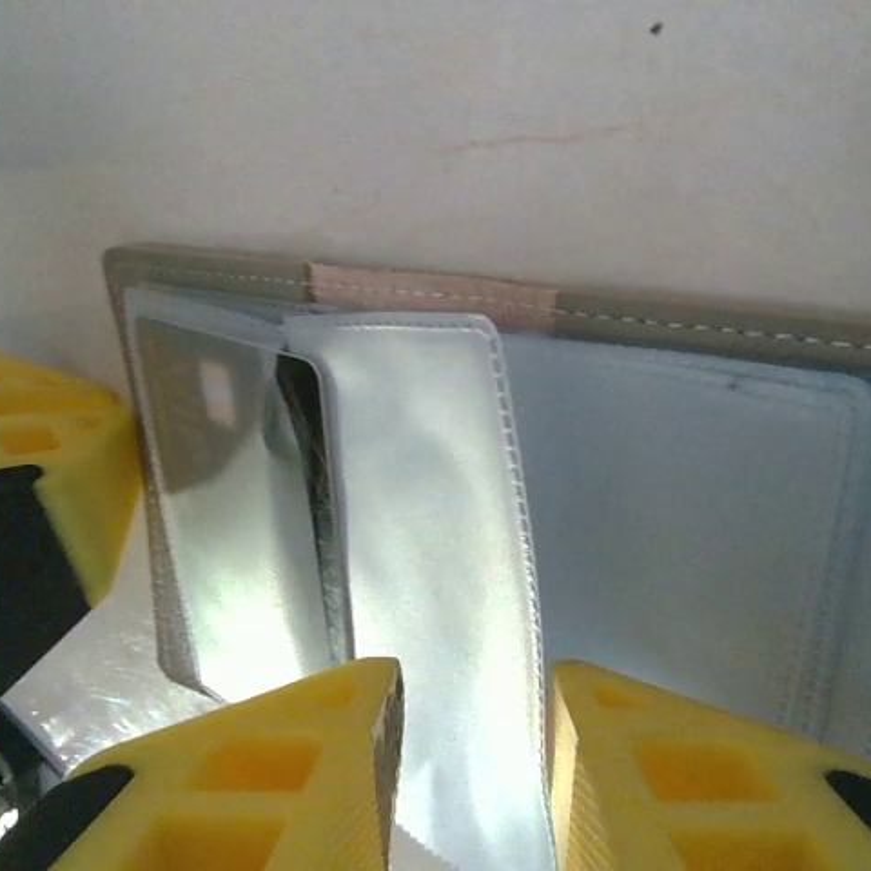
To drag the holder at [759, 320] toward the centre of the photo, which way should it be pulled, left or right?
left

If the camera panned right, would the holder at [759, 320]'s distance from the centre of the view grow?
no

